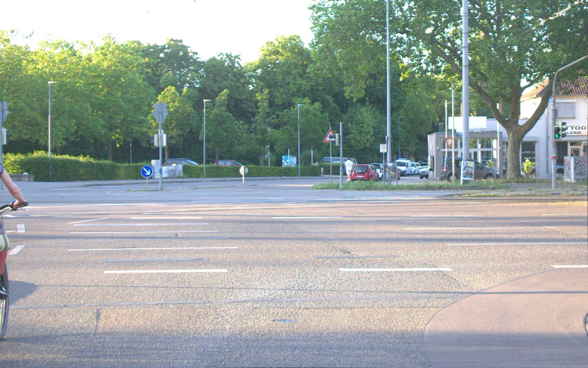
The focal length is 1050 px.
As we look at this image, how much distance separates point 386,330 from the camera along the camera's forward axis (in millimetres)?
9366

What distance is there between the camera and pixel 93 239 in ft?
58.8

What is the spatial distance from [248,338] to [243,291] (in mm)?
2934

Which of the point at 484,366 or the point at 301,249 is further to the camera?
the point at 301,249

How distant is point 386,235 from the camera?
740 inches

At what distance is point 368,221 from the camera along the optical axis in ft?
70.7

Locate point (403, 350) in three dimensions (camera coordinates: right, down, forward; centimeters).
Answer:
(91, 137, 855)

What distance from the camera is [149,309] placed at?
34.1 feet

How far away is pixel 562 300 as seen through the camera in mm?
11322

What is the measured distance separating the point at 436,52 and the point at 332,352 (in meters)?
56.8

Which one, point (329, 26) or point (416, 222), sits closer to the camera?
point (416, 222)

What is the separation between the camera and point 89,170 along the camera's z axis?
233 ft

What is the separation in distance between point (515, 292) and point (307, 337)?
13.1 ft

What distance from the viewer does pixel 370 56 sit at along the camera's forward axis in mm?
57820

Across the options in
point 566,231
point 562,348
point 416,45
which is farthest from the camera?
point 416,45

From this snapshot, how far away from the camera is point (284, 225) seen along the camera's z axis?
20.7 meters

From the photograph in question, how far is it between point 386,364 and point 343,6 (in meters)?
51.0

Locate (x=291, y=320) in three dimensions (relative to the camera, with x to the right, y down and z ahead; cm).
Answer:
(0, 131, 986)

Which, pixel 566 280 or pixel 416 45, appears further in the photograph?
pixel 416 45

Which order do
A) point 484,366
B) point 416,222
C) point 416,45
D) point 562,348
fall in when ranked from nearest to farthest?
point 484,366
point 562,348
point 416,222
point 416,45

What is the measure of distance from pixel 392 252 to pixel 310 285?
3934mm

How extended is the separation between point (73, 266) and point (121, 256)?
138cm

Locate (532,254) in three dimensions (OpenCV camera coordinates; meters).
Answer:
(3.59, 1.10, 15.67)
